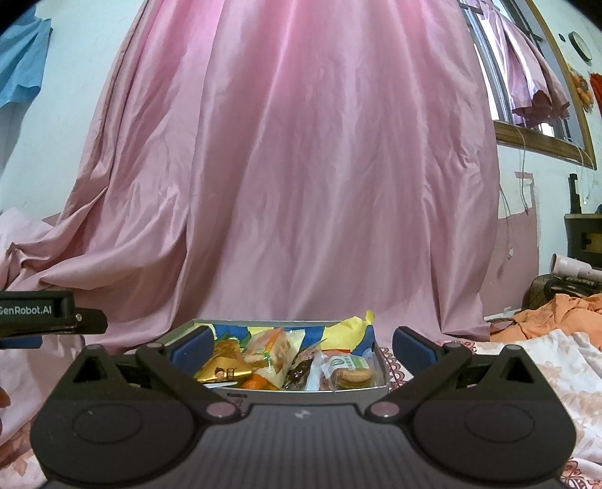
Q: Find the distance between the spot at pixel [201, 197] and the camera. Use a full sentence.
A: As far as I can tell, the spot at pixel [201, 197] is 18.6 in from the camera.
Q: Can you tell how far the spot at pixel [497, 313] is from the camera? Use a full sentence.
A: The camera is separated from the spot at pixel [497, 313] by 27.5 in.
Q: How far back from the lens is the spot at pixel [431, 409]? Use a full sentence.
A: In this image, the depth of the spot at pixel [431, 409] is roughly 2.0 in.
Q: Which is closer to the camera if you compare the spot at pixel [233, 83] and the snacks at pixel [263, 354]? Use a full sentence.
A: Of the spot at pixel [233, 83] and the snacks at pixel [263, 354], the one in front from the camera's view is the snacks at pixel [263, 354].
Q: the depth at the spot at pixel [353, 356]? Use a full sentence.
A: The camera sees the spot at pixel [353, 356] at a depth of 11.8 in.
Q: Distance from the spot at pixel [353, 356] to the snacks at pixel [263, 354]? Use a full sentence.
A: The snacks at pixel [263, 354] and the spot at pixel [353, 356] sit about 4.3 in from each other.
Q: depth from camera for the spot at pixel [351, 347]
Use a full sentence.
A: In this image, the depth of the spot at pixel [351, 347] is roughly 17.8 in.
